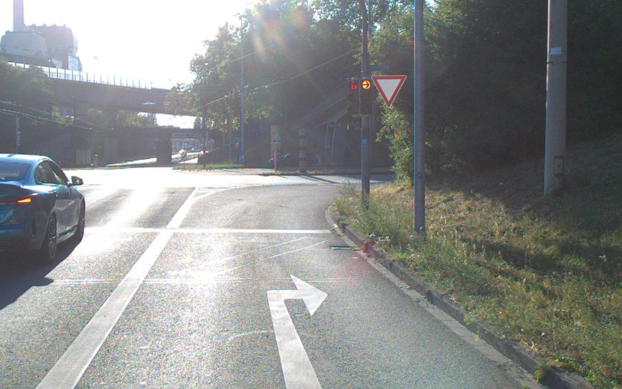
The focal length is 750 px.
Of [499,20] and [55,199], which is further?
[499,20]

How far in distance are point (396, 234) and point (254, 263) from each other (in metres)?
2.64

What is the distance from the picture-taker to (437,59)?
1801 centimetres

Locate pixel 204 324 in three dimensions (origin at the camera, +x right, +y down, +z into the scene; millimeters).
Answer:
(-960, 1122, 6795)

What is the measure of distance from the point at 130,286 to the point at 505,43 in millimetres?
12457

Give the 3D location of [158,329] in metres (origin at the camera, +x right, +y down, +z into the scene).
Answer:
(-1.33, 1.13, 6.59)

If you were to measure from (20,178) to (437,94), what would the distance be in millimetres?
12151

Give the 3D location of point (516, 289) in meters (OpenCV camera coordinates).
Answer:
(1.95, 0.86, 7.16)

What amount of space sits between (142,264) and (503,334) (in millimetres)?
5634

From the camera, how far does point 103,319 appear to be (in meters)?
6.95

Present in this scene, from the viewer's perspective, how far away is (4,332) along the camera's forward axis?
21.3 feet

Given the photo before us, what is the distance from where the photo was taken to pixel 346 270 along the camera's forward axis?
988 centimetres

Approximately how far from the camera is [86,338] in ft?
20.4

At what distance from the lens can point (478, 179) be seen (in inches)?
686

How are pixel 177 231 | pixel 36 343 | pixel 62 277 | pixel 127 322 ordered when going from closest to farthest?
pixel 36 343 → pixel 127 322 → pixel 62 277 → pixel 177 231

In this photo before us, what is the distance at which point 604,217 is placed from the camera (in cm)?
1064

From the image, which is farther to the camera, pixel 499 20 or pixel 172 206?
pixel 172 206

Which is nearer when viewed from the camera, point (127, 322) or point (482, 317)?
point (482, 317)

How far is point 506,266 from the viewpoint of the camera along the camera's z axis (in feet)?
30.5

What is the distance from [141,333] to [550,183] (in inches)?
348

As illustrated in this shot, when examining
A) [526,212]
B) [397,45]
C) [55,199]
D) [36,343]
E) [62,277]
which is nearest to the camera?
[36,343]

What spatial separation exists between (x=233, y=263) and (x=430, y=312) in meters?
3.68

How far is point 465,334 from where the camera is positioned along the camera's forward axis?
6668mm
